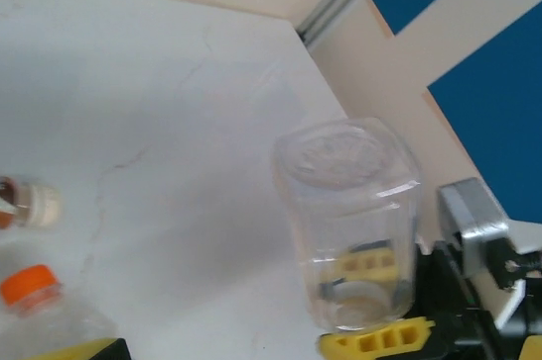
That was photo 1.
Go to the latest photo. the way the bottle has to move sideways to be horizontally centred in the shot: right.
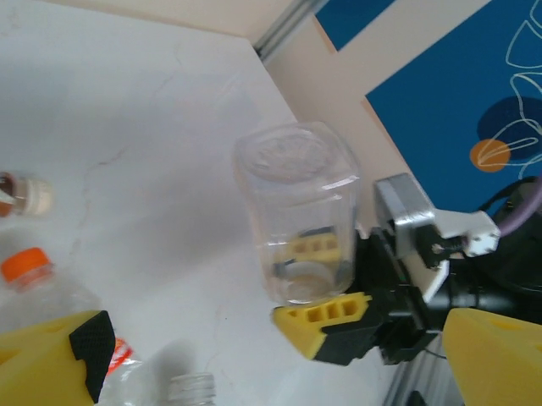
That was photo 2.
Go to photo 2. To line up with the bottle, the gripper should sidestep left.
